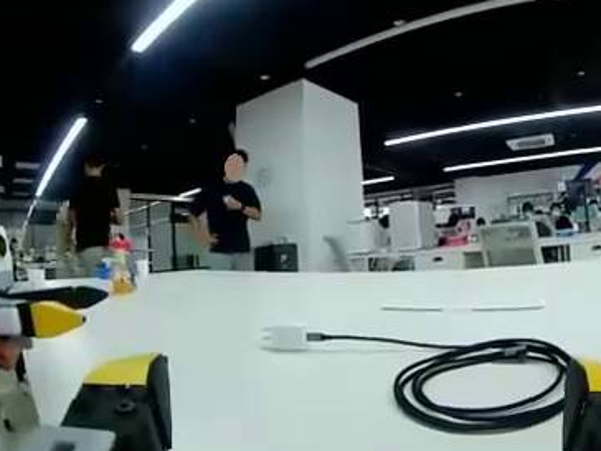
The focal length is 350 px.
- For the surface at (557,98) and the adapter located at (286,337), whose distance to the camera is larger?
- the surface at (557,98)
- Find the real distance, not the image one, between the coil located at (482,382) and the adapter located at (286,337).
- approx. 0.25 m
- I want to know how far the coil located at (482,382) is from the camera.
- approx. 0.25 m
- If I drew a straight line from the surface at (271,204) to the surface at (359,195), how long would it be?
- approx. 1.08 m
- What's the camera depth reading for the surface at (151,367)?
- approx. 0.10 m
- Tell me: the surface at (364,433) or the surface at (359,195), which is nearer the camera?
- the surface at (364,433)
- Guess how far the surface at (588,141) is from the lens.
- approx. 4.15 m
